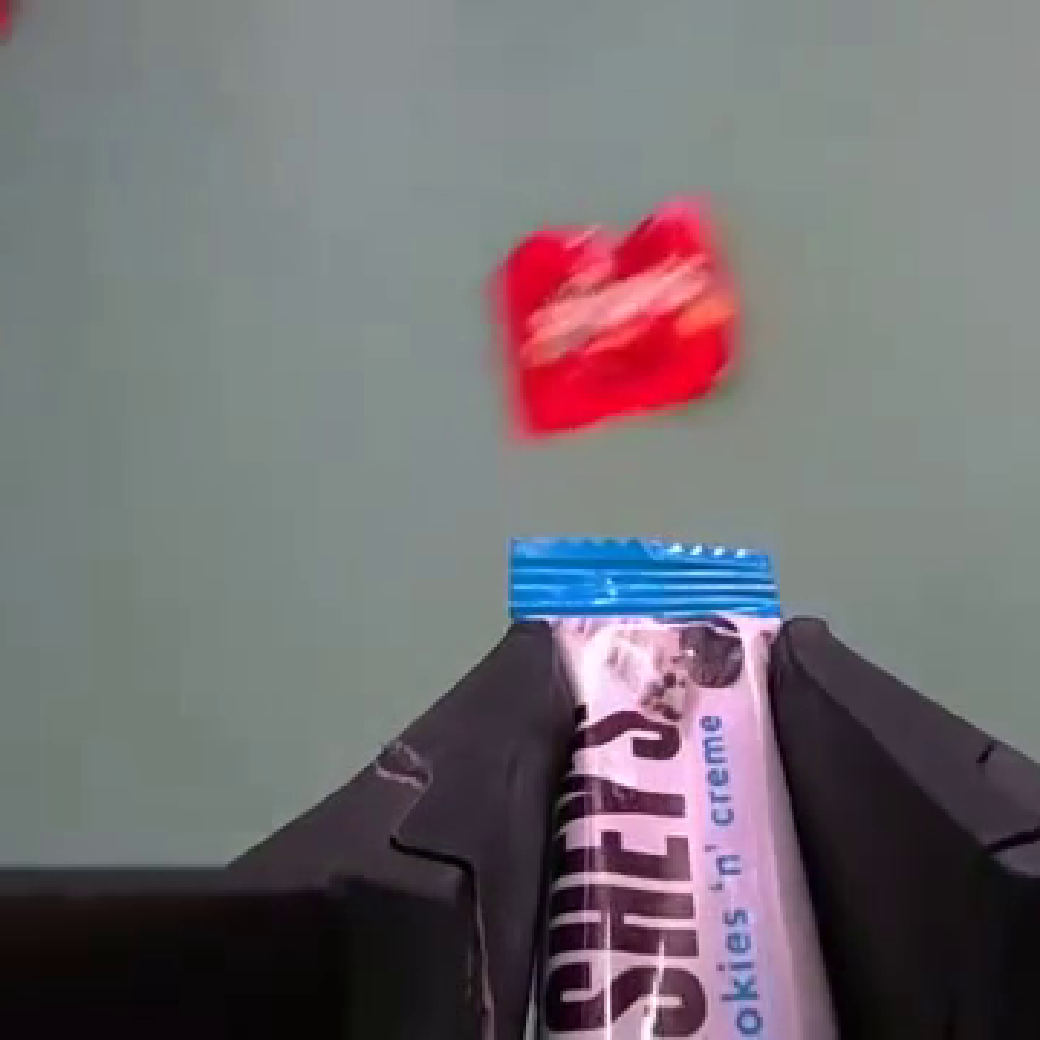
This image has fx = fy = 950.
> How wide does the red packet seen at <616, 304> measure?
0.083 metres.
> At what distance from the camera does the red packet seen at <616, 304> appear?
0.336 metres.
